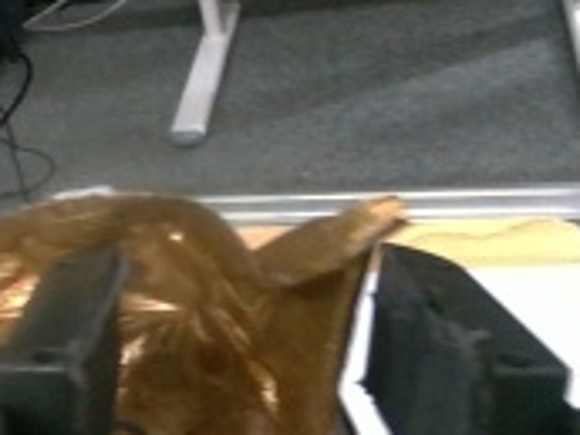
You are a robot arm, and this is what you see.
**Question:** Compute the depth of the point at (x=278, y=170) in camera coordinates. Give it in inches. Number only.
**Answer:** 54.2

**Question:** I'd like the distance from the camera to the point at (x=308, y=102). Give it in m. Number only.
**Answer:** 1.514

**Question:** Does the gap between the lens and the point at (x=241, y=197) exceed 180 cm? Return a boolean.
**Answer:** false

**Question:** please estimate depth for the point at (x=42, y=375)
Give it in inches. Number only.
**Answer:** 2.6

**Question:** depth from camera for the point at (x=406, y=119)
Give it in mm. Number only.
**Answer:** 1444

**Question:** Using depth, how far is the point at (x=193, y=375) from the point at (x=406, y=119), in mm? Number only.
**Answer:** 1381

